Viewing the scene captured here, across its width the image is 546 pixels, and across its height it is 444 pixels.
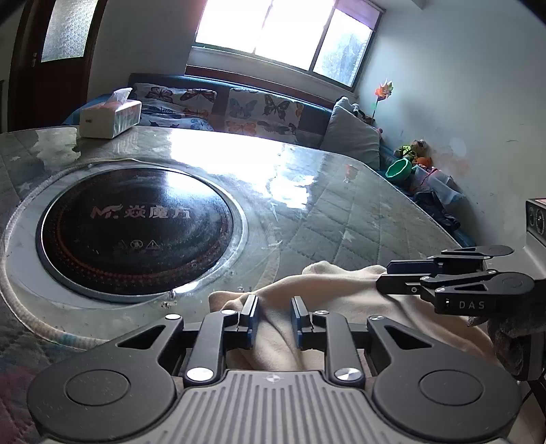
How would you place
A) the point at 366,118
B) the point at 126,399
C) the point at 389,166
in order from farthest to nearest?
the point at 366,118 > the point at 389,166 > the point at 126,399

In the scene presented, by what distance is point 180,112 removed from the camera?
1.47 metres

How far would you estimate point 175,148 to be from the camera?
40.2cm

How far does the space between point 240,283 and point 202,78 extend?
196.2 cm

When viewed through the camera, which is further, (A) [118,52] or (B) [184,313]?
(A) [118,52]

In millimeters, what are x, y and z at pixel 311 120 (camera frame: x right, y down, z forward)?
(325, -1012, 1986)

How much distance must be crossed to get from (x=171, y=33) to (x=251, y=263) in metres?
2.01

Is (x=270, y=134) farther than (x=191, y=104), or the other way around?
(x=270, y=134)

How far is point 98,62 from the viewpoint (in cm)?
117.8

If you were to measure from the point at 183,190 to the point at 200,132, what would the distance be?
0.28m

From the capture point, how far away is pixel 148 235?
21.8cm

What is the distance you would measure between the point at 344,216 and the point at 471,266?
0.684 ft

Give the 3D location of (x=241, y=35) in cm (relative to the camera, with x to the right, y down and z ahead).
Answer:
(-34.2, -215.9, 201.8)

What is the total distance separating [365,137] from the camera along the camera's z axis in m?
2.12

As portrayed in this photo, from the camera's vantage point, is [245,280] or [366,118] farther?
[366,118]

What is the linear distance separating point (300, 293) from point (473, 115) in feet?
7.88

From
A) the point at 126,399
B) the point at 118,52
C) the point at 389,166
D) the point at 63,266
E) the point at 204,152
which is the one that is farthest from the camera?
the point at 389,166

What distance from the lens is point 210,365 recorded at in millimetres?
63

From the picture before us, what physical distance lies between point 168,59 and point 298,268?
6.494ft

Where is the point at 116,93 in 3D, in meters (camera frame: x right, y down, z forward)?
(-0.291, -0.270, 0.343)

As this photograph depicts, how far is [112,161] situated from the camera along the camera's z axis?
30.6cm

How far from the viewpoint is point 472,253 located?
20.1cm

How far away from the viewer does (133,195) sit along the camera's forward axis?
0.26 m
